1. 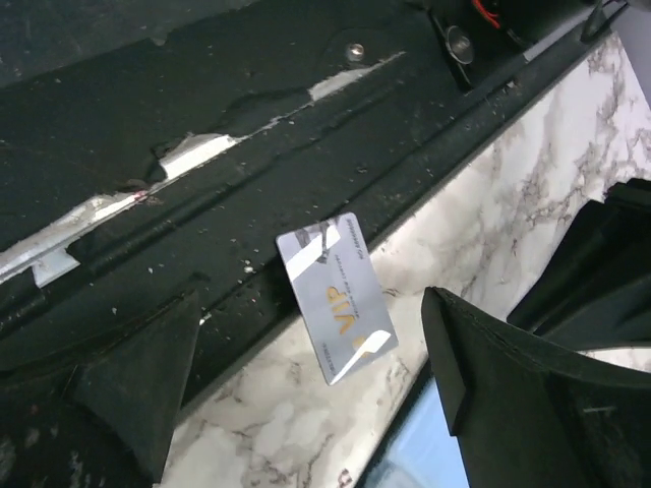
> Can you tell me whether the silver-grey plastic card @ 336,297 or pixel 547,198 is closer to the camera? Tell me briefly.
The silver-grey plastic card @ 336,297, I think.
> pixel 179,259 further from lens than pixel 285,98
No
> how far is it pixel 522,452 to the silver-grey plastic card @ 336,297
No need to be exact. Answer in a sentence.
My estimate is 15 cm.
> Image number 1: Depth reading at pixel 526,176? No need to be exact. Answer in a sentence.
I'd say 34 cm.
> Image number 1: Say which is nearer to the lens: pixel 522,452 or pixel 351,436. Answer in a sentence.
The nearer one is pixel 522,452.
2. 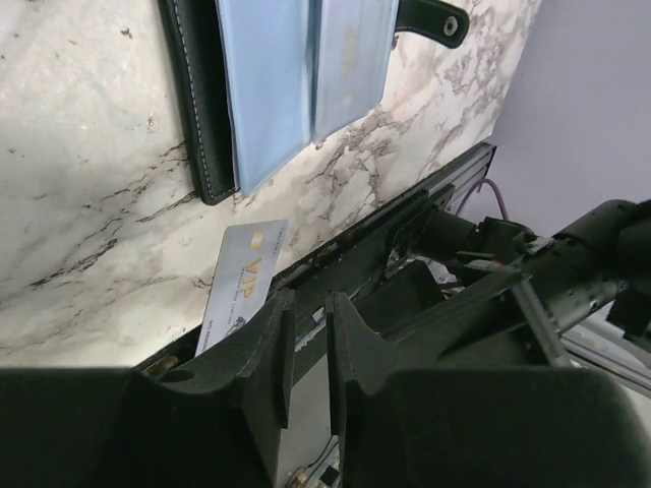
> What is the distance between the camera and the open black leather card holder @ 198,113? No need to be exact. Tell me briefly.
15 cm or so.
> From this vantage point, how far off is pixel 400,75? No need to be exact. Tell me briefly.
Estimated at 29 cm.
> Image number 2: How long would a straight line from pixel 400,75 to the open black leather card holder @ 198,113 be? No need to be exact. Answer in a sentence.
It's about 19 cm.
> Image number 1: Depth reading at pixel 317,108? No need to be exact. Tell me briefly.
Close to 23 cm.
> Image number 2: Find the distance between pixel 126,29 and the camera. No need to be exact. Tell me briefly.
About 12 cm.
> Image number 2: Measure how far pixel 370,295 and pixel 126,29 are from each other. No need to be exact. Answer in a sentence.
They're about 23 cm apart.
